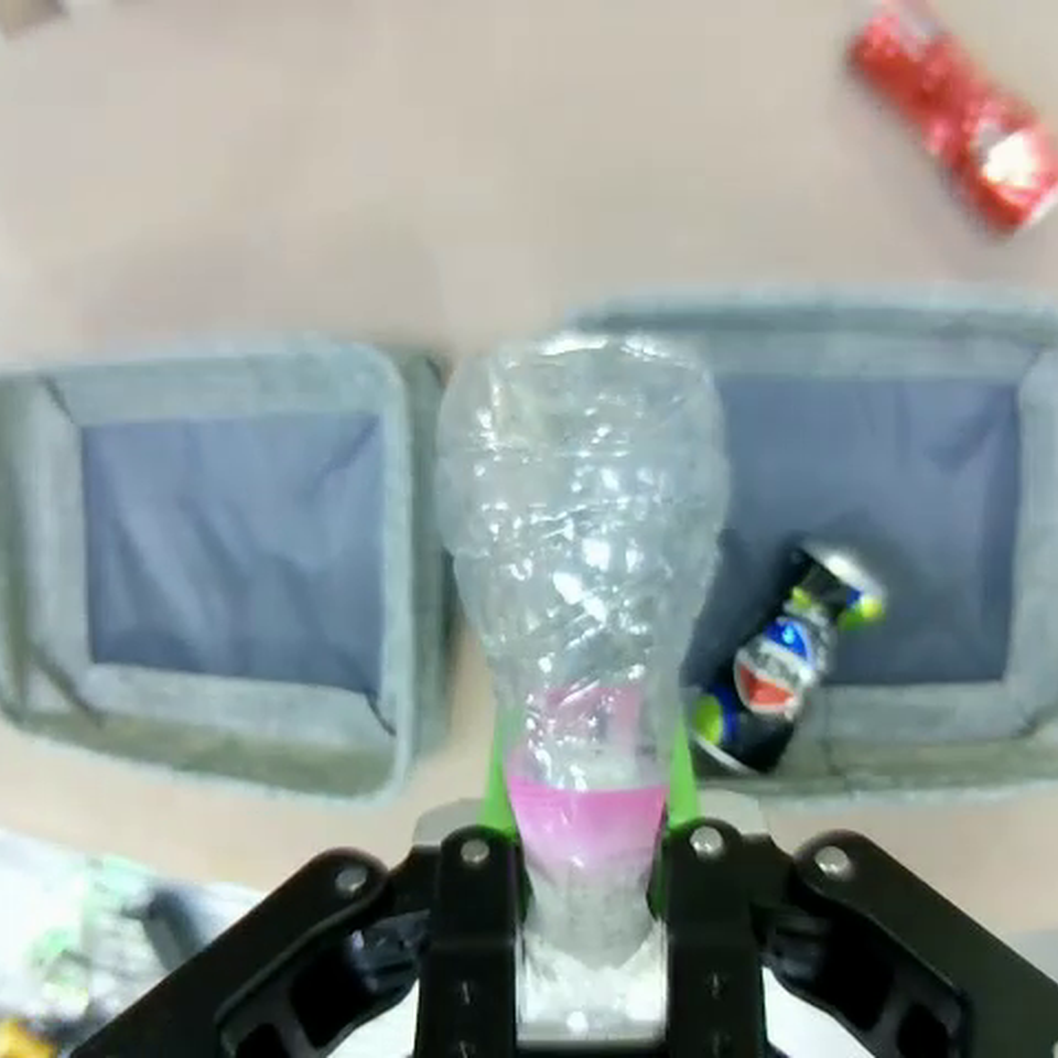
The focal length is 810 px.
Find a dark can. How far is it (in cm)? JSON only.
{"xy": [752, 704], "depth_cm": 36.7}
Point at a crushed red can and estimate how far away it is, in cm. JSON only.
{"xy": [977, 126], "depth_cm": 30.6}
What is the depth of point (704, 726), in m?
0.38
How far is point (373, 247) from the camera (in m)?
0.41
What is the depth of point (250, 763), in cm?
42.1
